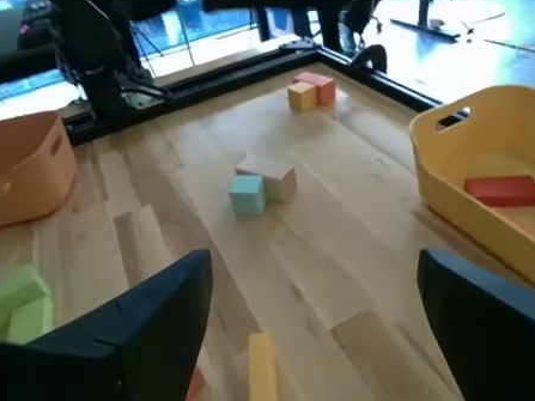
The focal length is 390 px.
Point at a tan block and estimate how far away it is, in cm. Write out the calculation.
Location: (277, 171)
Edge pixels: (247, 156), (294, 193)
Size in the image = sqrt((294 - 247)**2 + (193 - 156)**2) = 60 px
True size ~ 6.9 cm
Depth = focal length * true size / size in the image = 390 * 6.9 / 60 = 44.9 cm
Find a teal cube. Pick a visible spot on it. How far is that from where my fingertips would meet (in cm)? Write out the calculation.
Where the fingertips would meet: at (320, 264), depth ~ 10.9 cm
Teal cube: at (247, 189), depth ~ 39.4 cm
Ahead = object depth - fingertip depth = 39.4 - 10.9 = 28.5 cm
Right of the fingertips ~ -4.6 cm
Down from the fingertips ~ -2.7 cm
Total distance = sqrt(ahead**2 + right**2 + down**2) = sqrt(28.5**2 + (-4.6)**2 + (-2.7)**2) = 29.0 cm
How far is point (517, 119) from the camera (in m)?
0.388
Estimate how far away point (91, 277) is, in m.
0.372
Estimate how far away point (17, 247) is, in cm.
42.4
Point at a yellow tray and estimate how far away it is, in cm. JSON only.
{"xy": [529, 133], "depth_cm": 38.5}
